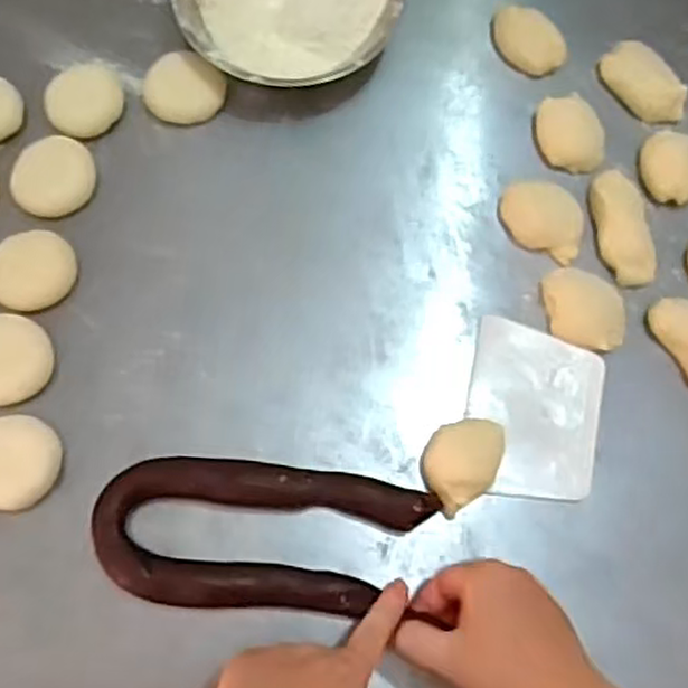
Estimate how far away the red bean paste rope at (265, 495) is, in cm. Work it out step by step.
Edge pixels: (99, 493), (433, 516)
Physical size ≈ 22.6 cm
Size in the image = √((433 - 99)² + (516 - 493)²) = 335 px
Focal length ≈ 810 px
Distance = focal length · physical size / size in the image = 810 · 22.6 / 335 = 54.6 cm
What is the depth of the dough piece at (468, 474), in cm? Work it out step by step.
Edge pixels: (452, 422), (452, 518)
Physical size ≈ 6.7 cm
Size in the image = 518 - 422 = 96 px
Distance = focal length · physical size / size in the image = 810 · 6.7 / 96 = 56.5 cm
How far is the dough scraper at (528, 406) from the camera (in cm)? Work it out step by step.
Edge pixels: (534, 328), (534, 499)
Physical size ≈ 12.6 cm
Size in the image = 499 - 328 = 171 px
Distance = focal length · physical size / size in the image = 810 · 12.6 / 171 = 59.7 cm
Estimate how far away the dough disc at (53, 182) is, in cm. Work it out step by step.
Edge pixels: (9, 178), (97, 178)
Physical size ≈ 7.0 cm
Size in the image = 97 - 9 = 88 px
Distance = focal length · physical size / size in the image = 810 · 7.0 / 88 = 64.4 cm
